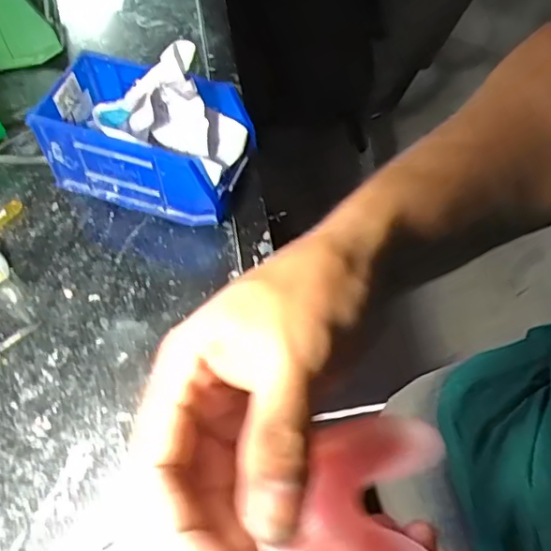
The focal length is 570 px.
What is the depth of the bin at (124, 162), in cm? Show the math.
Endpoints: (28, 113), (241, 175)
Physical span ≈ 20.5 cm
Span in the image = √((241 − 28)² + (175 − 113)²) = 222 px
Distance from the camera = focal length × physical span ÷ span in the image = 570 × 20.5 ÷ 222 = 52.6 cm
